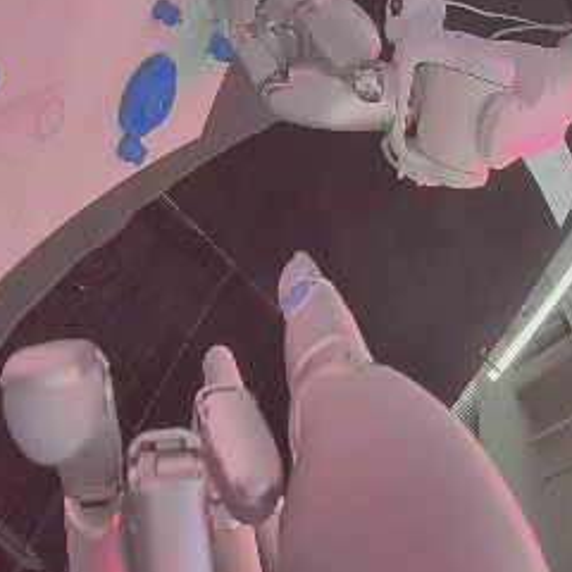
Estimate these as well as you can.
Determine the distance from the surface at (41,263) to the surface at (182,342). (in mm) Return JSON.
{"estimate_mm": 664}
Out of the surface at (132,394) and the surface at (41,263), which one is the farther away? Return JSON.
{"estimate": "surface at (132,394)"}
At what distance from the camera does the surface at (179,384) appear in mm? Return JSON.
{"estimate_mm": 828}
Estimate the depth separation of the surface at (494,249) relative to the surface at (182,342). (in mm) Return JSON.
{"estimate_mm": 180}
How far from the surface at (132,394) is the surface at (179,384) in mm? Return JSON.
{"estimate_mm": 132}
